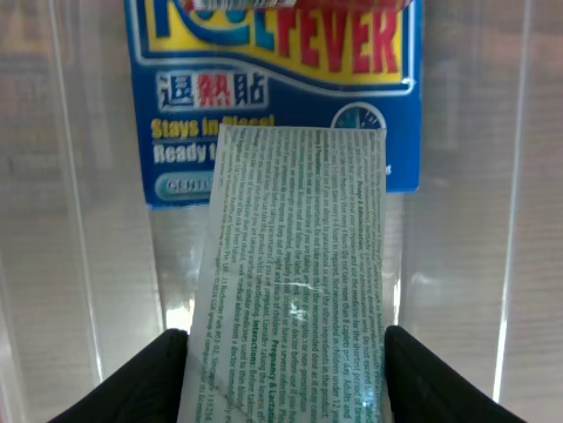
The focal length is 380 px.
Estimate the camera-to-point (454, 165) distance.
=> ~18.0 cm.
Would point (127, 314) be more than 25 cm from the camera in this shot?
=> No.
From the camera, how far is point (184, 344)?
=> ~9.0 cm.
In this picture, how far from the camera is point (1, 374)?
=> ~17.0 cm.
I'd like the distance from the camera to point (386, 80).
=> ~13.5 cm.
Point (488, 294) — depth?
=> ~19.5 cm.
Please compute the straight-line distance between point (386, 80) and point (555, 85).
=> ~10.3 cm.
